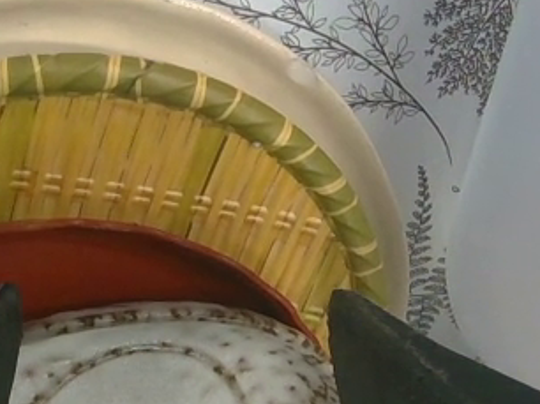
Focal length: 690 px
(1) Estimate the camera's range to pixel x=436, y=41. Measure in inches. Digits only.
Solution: 8.3
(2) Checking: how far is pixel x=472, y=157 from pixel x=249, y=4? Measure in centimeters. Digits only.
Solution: 8.9
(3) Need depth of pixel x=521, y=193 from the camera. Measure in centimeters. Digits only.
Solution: 19.8
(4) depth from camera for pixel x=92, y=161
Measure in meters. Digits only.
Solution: 0.156
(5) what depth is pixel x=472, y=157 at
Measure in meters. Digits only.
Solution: 0.226
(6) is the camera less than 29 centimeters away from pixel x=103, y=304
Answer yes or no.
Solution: Yes.
